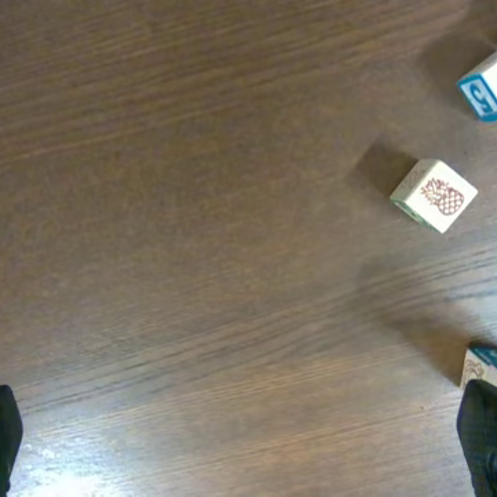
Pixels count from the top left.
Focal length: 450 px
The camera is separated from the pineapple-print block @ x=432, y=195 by 252 millimeters.
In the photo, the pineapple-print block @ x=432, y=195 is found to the right of the gripper.
